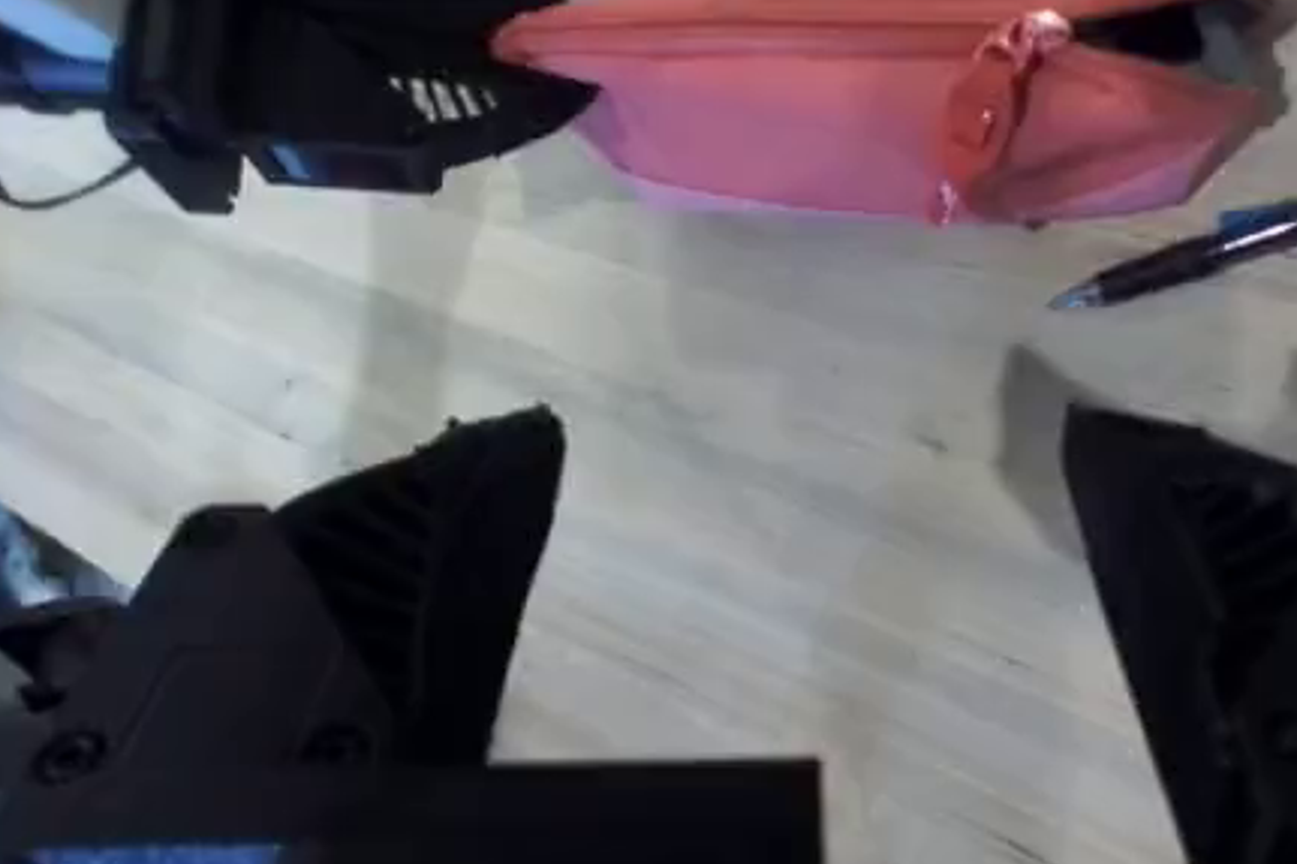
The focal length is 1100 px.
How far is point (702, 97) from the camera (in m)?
0.32
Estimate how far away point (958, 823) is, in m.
0.38
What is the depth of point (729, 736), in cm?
43.1
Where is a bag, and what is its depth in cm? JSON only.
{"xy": [943, 70], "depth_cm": 27.9}
